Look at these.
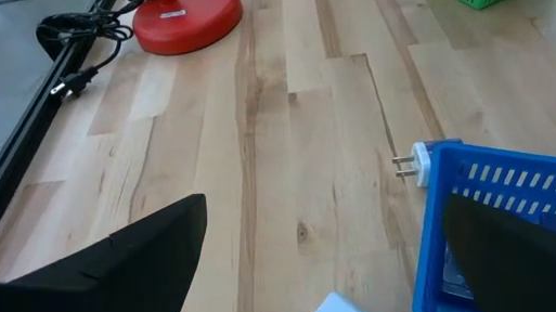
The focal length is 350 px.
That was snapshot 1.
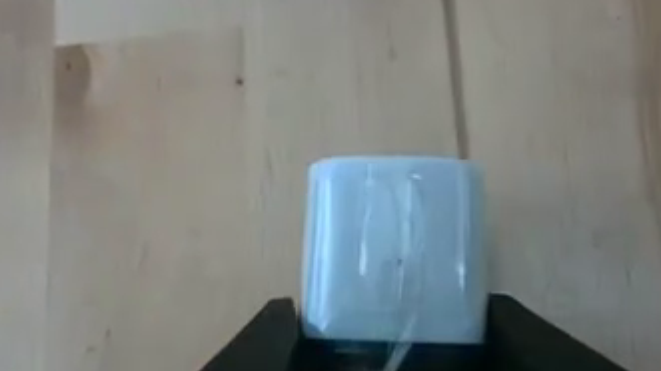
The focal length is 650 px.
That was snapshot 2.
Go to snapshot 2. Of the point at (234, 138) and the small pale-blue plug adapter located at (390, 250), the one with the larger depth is the point at (234, 138).
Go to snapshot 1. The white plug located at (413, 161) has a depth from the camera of twenty-seven centimetres.
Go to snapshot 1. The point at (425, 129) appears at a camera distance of thirty centimetres.
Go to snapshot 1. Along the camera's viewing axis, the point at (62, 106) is forty-two centimetres out.
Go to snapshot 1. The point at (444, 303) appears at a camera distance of twenty-one centimetres.
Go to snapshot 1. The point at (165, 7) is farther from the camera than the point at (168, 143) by eleven centimetres.
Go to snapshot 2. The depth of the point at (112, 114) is fourteen centimetres.
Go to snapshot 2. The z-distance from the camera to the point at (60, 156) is fourteen centimetres.
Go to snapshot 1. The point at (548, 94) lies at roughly twenty-nine centimetres from the camera.
